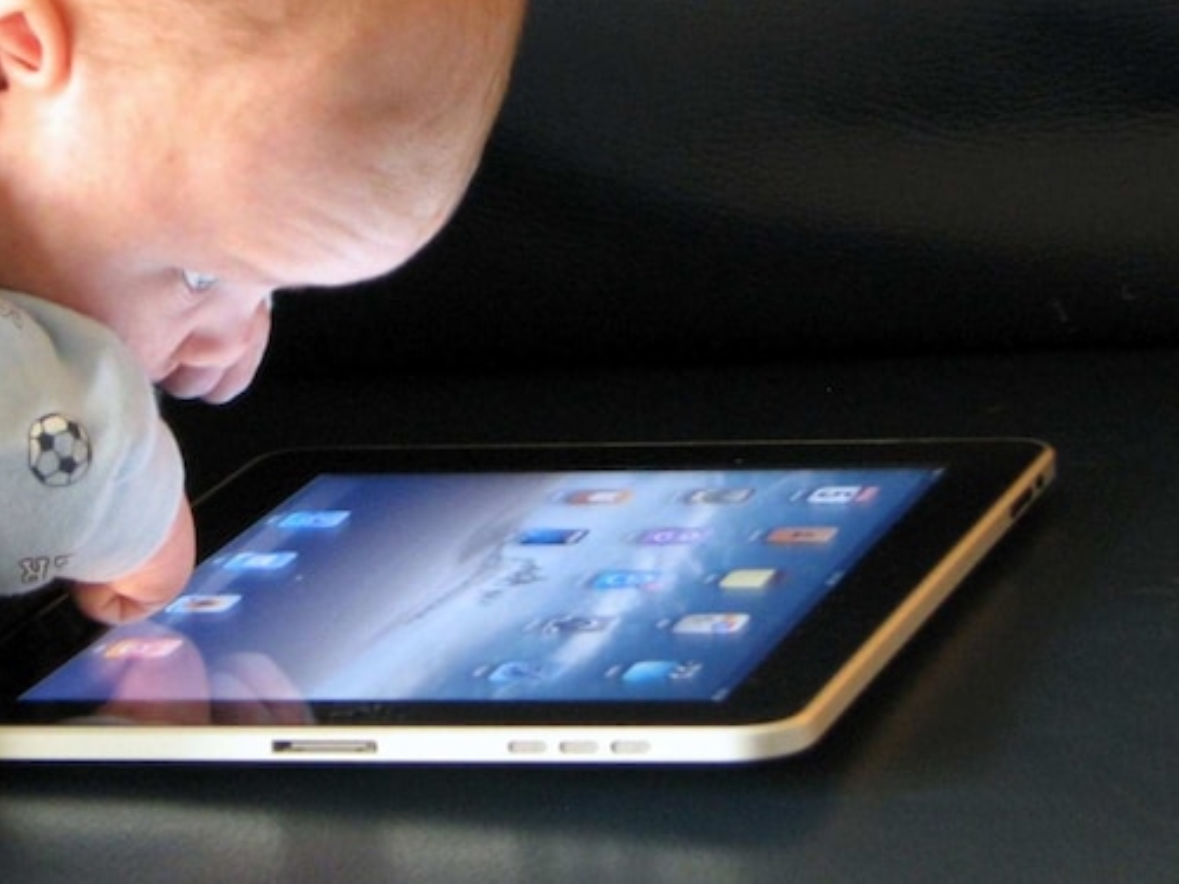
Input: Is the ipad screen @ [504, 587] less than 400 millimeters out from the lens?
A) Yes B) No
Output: B)
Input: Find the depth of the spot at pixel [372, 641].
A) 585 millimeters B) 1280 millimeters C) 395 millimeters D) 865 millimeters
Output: D)
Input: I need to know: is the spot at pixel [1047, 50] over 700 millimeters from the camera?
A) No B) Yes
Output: B)
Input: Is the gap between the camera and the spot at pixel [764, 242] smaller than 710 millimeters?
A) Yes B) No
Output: B)
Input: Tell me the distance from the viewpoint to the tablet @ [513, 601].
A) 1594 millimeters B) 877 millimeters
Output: B)
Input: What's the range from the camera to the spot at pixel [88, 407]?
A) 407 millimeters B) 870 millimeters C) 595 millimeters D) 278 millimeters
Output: B)
